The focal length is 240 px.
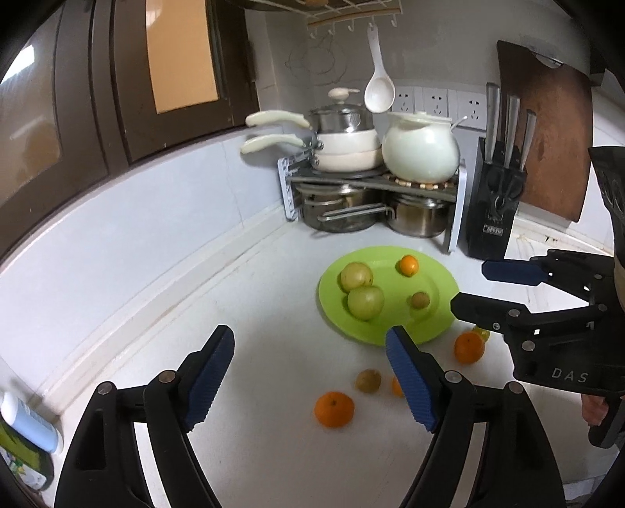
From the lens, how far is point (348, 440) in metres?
0.197

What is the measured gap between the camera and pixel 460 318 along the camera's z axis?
5.04 inches

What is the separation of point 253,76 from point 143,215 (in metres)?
0.432

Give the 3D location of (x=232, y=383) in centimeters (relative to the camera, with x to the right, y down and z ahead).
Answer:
(-9.8, 14.9, 26.7)

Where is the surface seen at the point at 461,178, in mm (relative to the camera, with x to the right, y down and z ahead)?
(249, -142, 318)

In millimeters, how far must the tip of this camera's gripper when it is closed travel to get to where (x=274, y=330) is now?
219

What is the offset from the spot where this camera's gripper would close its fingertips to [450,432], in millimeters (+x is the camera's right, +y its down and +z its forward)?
(39, 11, -85)

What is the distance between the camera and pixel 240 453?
192 mm

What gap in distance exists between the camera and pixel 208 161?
0.396 m

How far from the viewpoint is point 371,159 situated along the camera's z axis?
45.0 centimetres

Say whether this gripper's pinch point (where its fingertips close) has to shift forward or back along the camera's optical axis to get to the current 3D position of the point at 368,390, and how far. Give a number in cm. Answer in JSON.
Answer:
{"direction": "forward", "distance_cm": 10.0}

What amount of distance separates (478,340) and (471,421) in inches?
9.57

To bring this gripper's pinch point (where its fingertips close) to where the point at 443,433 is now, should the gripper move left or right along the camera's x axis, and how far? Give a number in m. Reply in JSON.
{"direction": "right", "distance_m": 0.037}

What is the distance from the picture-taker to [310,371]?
0.903 ft

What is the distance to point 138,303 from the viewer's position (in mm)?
339

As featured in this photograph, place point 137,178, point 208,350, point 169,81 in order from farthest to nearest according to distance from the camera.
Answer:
point 169,81 → point 137,178 → point 208,350

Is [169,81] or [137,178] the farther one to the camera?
[169,81]

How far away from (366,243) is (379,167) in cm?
16.7

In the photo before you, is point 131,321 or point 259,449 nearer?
point 259,449

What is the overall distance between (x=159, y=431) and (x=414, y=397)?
8.4 cm

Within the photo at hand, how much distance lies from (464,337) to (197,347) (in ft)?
1.203

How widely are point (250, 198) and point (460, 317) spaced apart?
48.2 cm

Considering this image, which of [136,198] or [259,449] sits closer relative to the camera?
[259,449]

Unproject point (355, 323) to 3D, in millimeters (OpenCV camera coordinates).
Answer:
(61, 77, 309)

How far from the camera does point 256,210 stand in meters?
0.538

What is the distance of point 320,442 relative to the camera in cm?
19.9

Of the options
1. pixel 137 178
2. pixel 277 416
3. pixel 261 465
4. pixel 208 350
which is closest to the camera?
pixel 208 350
